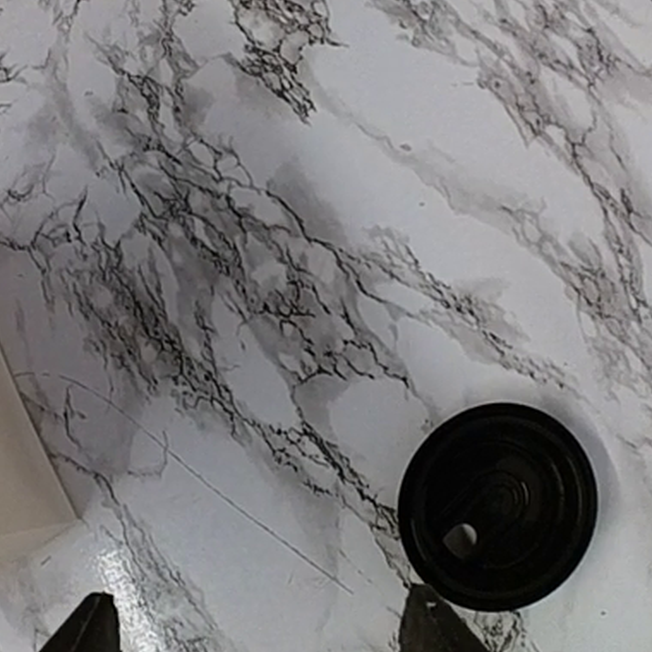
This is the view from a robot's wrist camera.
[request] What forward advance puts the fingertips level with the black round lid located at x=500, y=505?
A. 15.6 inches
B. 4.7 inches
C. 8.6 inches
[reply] B
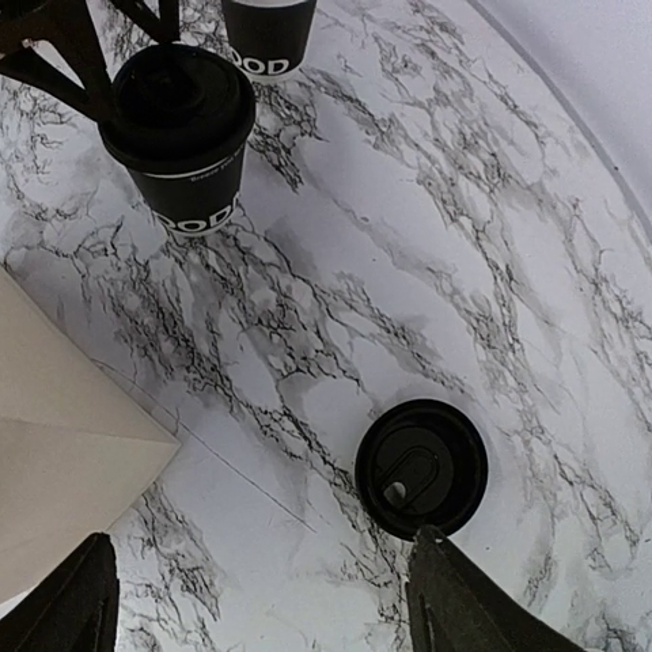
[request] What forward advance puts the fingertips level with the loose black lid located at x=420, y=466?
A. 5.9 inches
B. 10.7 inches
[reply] A
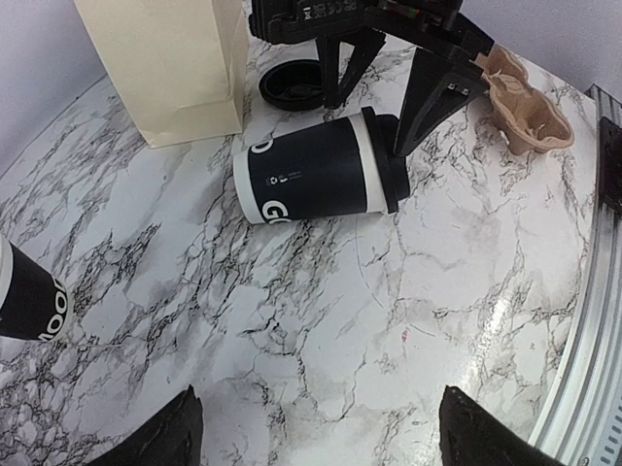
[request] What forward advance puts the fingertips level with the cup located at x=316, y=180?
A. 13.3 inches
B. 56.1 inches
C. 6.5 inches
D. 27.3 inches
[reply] C
